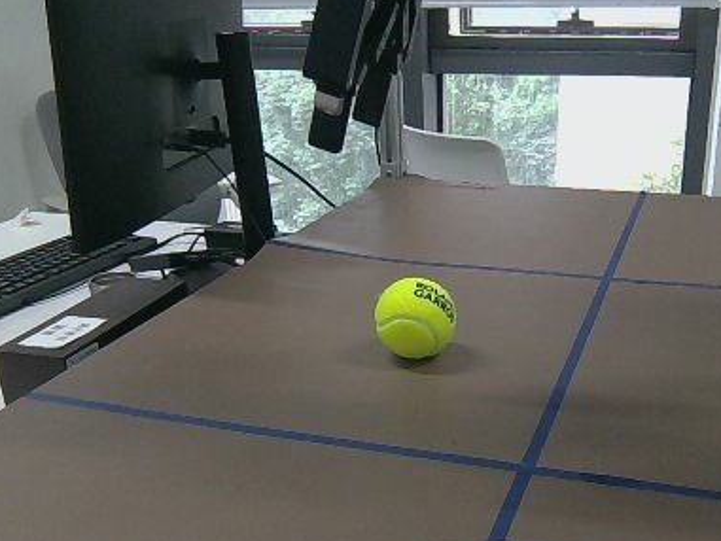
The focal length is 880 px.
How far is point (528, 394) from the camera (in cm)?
68.4
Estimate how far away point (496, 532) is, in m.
0.522
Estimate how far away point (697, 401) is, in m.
0.673
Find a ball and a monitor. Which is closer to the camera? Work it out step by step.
Ball: pixel (417, 311), depth ~ 71.4 cm
Monitor: pixel (142, 2), depth ~ 95.8 cm
Compare the depths: 71.4 < 95.8
Answer: ball
